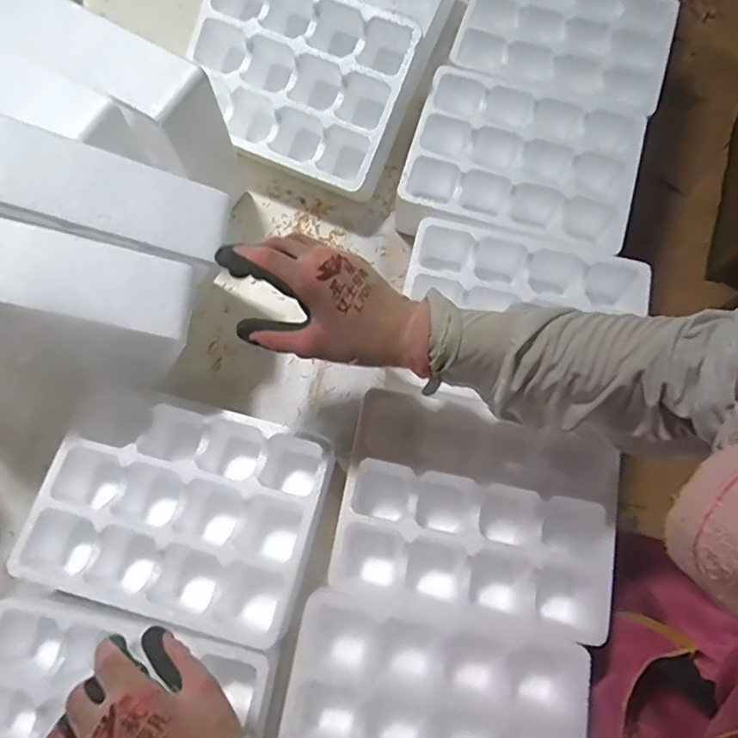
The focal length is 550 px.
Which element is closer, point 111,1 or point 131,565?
point 131,565

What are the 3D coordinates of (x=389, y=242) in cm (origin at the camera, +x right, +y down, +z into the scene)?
(2.4, -15.0, 65.0)

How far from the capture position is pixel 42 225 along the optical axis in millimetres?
410

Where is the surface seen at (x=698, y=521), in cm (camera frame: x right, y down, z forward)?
(12.3, 5.7, 20.6)

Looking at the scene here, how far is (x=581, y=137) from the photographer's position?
2.026 feet

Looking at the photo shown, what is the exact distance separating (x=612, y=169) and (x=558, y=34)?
19.3cm

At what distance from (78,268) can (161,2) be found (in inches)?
21.80

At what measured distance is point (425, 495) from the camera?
1.806 ft

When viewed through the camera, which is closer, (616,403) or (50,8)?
(616,403)

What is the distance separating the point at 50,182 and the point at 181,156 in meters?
0.140

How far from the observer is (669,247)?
4.834ft

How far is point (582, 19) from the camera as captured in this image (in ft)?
2.184

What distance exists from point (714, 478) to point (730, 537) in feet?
0.087

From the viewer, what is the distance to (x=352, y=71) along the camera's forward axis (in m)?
0.585

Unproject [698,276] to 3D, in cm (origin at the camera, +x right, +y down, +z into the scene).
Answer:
(88.4, -24.8, 147.4)

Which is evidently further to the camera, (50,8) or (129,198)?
(50,8)

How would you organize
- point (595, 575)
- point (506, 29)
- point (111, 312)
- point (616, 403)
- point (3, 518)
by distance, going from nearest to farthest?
point (616, 403), point (111, 312), point (595, 575), point (3, 518), point (506, 29)

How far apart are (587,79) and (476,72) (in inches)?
5.16

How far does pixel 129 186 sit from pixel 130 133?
11.7cm

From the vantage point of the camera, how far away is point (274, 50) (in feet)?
1.997

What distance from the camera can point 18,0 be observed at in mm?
509

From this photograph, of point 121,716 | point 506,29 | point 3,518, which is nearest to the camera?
point 121,716

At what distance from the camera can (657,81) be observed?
637mm
